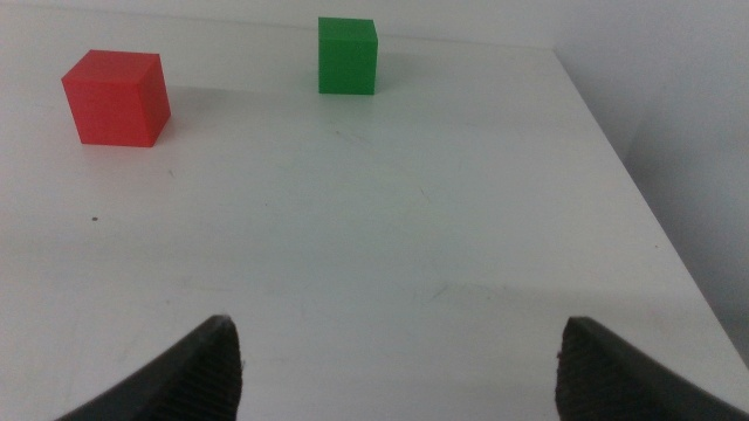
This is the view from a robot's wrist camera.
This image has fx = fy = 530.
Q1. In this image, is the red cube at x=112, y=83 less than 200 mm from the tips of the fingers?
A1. No

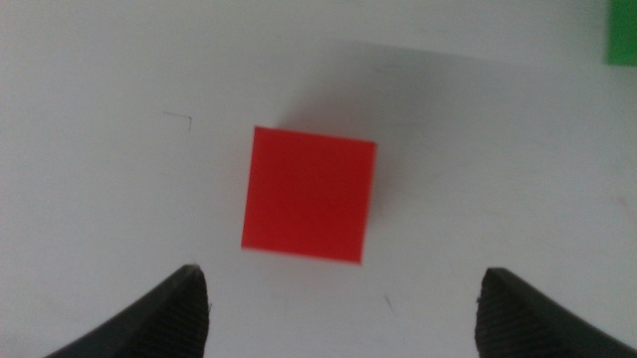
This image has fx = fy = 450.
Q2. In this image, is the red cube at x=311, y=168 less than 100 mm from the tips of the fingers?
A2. Yes

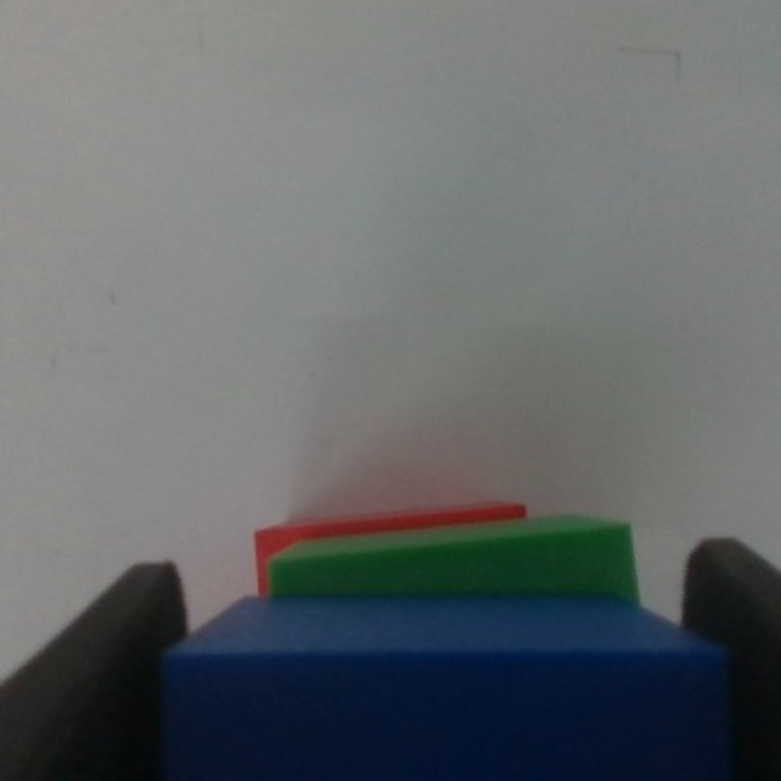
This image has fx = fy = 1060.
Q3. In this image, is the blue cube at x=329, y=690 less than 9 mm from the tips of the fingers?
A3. No

